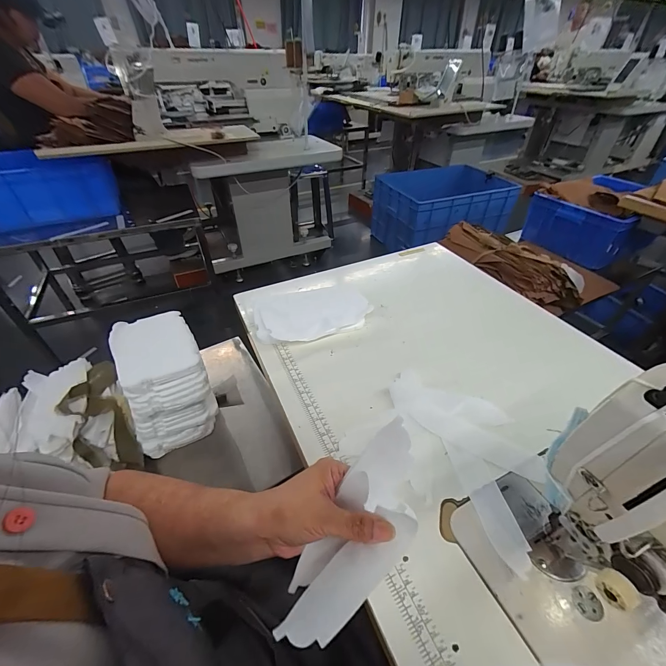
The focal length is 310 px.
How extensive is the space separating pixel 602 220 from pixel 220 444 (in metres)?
1.45

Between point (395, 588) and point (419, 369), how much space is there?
0.28 meters

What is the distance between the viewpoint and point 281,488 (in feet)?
0.95

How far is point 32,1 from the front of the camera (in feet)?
3.35

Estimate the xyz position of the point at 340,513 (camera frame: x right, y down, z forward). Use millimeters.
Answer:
(7, 153, 266)

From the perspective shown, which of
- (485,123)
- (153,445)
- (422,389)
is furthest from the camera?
(485,123)

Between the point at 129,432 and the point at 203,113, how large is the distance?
1.47m

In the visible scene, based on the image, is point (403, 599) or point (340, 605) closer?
point (340, 605)

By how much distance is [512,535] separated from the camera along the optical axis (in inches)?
12.80

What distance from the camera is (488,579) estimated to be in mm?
301

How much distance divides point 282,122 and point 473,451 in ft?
5.70

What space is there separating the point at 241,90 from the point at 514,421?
6.009 ft

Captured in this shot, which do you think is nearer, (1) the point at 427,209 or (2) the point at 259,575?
(2) the point at 259,575

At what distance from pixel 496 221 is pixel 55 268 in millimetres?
2548

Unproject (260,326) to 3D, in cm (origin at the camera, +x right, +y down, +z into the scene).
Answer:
(-12.7, -1.2, 54.8)

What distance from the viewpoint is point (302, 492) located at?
27.8 cm

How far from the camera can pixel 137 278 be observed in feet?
6.01

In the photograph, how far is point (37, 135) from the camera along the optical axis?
103.2cm

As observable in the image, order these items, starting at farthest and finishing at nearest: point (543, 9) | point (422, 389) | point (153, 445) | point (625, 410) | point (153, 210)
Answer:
point (543, 9) > point (153, 210) > point (153, 445) > point (422, 389) > point (625, 410)

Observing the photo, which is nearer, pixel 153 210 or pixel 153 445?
pixel 153 445

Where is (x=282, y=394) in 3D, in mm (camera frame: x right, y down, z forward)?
(-75, 90, 460)

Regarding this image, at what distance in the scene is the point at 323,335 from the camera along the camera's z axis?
1.770ft

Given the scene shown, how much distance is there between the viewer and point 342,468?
0.30 m
